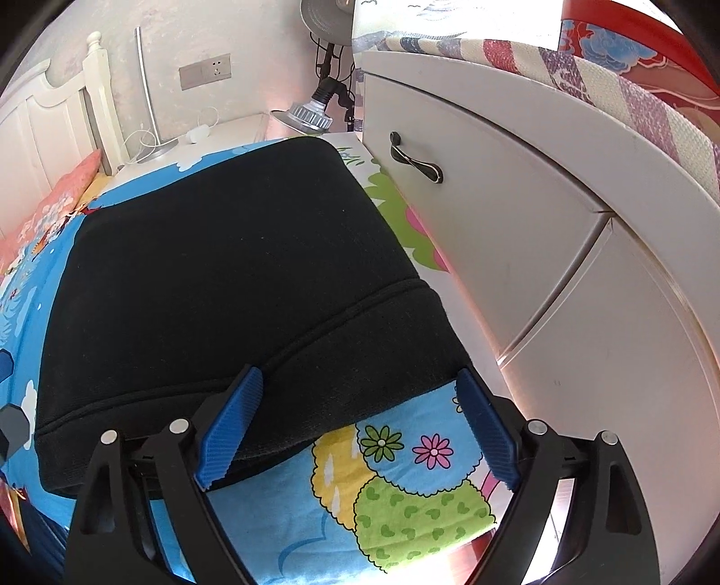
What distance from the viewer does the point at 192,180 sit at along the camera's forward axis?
7.42 inches

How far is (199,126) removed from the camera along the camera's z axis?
1.863 ft

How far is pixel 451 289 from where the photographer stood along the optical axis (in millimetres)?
228

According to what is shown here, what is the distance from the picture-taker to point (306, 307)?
0.418 feet

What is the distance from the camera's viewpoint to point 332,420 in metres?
0.110

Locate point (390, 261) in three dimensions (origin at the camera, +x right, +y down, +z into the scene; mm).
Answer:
(14, -19, 140)

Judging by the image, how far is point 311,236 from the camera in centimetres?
15.0

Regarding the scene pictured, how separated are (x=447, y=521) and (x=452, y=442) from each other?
2.09 inches

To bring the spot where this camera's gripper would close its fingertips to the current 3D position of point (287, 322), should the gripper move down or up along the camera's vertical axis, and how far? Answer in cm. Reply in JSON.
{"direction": "up", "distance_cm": 2.5}

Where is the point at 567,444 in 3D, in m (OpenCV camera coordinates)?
(0.065, 0.046, 0.060)

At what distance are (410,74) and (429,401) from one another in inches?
11.71

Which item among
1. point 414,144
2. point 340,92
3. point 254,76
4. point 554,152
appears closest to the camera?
point 554,152

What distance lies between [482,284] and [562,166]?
0.118m

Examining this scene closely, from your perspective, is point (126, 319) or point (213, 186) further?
point (213, 186)

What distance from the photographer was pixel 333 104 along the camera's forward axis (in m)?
0.584

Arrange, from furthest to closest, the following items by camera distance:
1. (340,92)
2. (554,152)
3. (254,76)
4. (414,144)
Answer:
(254,76) → (340,92) → (414,144) → (554,152)

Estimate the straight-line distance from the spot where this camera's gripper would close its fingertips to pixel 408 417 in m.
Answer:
0.058

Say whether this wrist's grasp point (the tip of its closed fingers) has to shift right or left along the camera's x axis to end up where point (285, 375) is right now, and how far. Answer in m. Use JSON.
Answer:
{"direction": "left", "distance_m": 0.034}

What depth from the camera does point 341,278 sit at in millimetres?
134

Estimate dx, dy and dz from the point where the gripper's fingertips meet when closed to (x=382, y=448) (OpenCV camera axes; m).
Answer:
(0.011, 0.054, 0.021)

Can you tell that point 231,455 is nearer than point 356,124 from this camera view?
Yes

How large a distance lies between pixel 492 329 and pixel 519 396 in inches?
2.24

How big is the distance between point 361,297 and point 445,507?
134 mm

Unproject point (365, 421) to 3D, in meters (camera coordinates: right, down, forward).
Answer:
(0.002, 0.076, 0.160)

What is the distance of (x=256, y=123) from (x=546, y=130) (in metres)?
0.789

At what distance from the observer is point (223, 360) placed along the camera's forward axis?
0.378 feet

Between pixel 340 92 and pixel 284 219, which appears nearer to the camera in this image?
pixel 284 219
